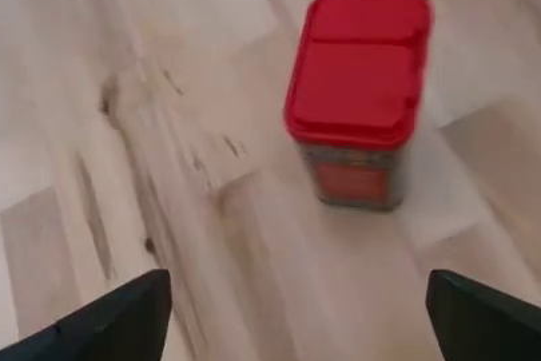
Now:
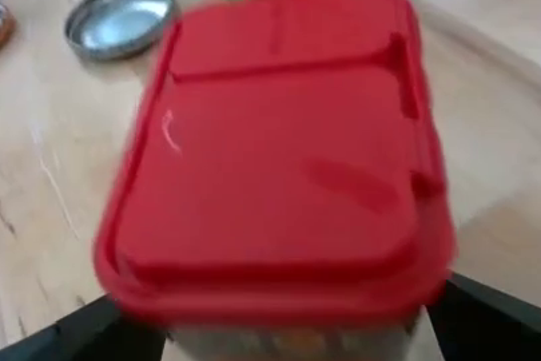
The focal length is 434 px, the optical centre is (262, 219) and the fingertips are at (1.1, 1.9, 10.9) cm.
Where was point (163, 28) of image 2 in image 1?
out of view
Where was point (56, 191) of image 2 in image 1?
[205, 69]
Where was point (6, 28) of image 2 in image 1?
out of view
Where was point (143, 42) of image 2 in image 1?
out of view
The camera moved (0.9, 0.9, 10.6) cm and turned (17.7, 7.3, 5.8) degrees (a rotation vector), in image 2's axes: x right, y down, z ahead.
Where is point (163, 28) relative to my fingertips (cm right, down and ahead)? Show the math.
Match in image 1: out of view, so can't triangulate
Depth by eye ≈ 22.0 cm
Right of the camera = (x − centre x) × depth / focal length = (163 − 262) × 22.0 / 434 = -5.0 cm
Down from the camera = (y − centre y) × depth / focal length = (28 − 219) × 22.0 / 434 = -9.7 cm
From the fingertips = (right, down, depth) − fingertips = (-5.0, -9.7, 22.0) − (1.1, 1.9, 10.9) = (-6.1, -11.6, 11.1) cm
Would the fingertips close on that exact spot? no
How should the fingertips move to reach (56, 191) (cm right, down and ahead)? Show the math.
Match in image 1: (205, 69)
Lens distortion: small
With the camera's turn undone = (205, 69) rotated by (-17.7, -7.3, -5.8) degrees = (144, 216)
Parallax in x = 144 − 56 = 88 px
Pixels from centre = 144 − 262 = -118 px
Depth = (focal length × move right − pixels from centre × move ahead) / parallax = (434 × 0.9 − (-118) × 10.6) / 88 = (390.6 − (-1250.8)) / 88 = 1641.4 / 88 = 18.7 cm
Right of the camera = (x − centre x) × depth / focal length = (56 − 262) × 18.7 / 434 = -8.9 cm
Down from the camera = (y − centre y) × depth / focal length = (191 − 219) × 18.7 / 434 = -1.2 cm
From the fingertips = (right, down, depth) − fingertips = (-8.9, -1.2, 18.7) − (1.1, 1.9, 10.9) = (-10.0, -3.1, 7.8) cm
Would the fingertips close on that exact spot? no
